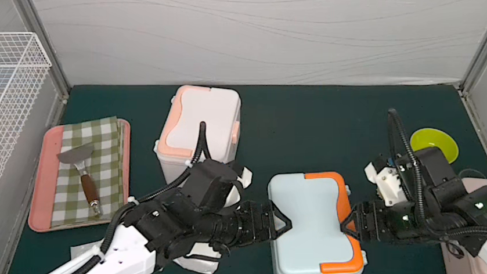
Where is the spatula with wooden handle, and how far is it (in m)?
(84, 153), 1.081 m
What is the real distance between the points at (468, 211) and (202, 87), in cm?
66.5
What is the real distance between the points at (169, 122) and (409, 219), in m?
0.545
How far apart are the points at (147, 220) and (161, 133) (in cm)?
39.8
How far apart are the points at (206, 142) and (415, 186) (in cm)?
33.5
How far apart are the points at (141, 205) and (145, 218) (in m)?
0.031
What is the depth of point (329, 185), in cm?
85.4
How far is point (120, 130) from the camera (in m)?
1.125
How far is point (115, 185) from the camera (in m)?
1.020
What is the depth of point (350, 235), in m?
0.718
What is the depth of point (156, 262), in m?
0.541
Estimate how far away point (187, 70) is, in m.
1.239
